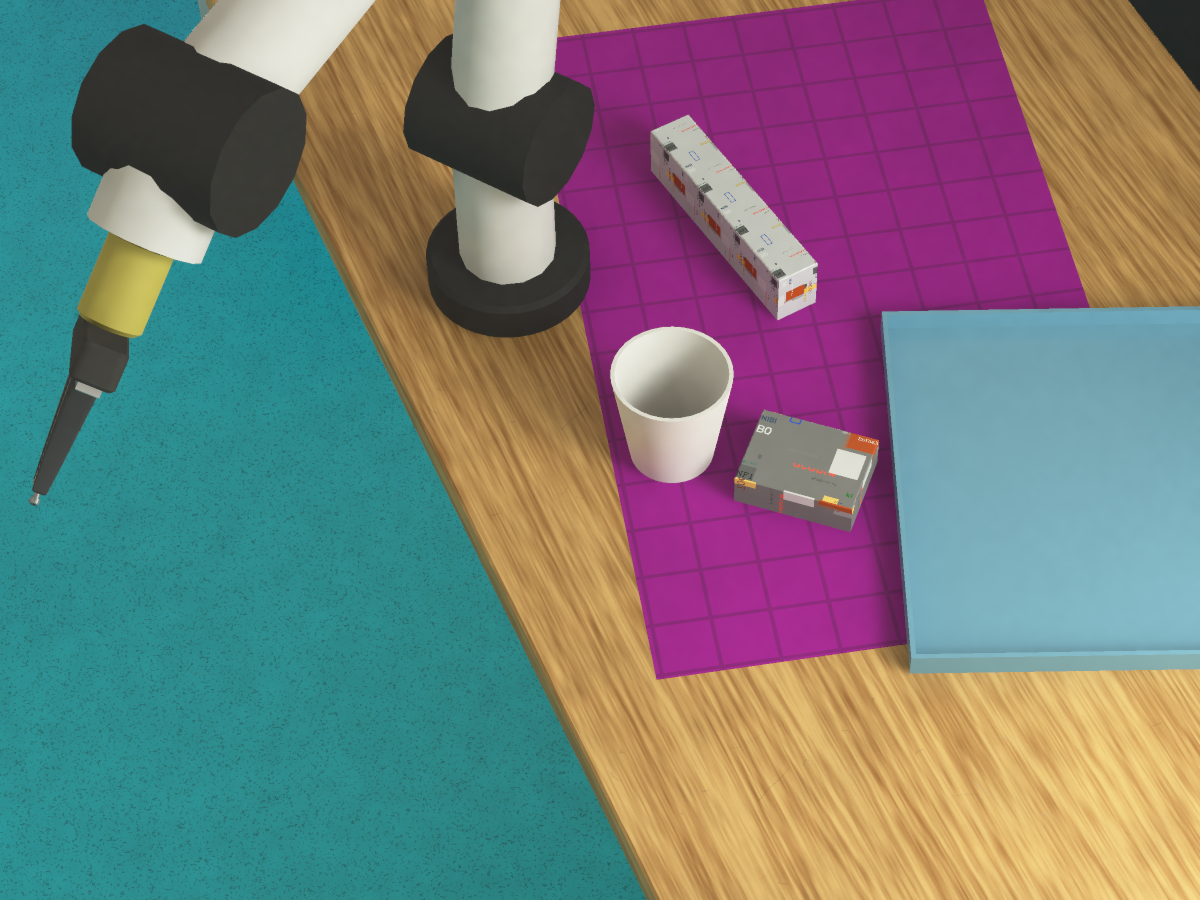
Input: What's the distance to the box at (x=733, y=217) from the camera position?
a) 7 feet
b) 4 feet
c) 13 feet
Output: a) 7 feet
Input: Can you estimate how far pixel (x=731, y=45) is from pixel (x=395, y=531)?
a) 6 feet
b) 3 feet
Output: b) 3 feet
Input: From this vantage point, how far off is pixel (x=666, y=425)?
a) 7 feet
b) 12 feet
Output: a) 7 feet
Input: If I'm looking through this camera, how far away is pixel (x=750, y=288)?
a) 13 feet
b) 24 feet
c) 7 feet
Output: c) 7 feet
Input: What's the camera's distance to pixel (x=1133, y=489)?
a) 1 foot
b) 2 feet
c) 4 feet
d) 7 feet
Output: d) 7 feet
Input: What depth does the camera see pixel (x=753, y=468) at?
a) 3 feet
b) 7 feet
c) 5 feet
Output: b) 7 feet
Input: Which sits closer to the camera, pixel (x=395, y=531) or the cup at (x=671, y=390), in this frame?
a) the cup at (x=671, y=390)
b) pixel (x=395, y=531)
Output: a) the cup at (x=671, y=390)
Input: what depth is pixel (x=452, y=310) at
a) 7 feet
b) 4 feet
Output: a) 7 feet
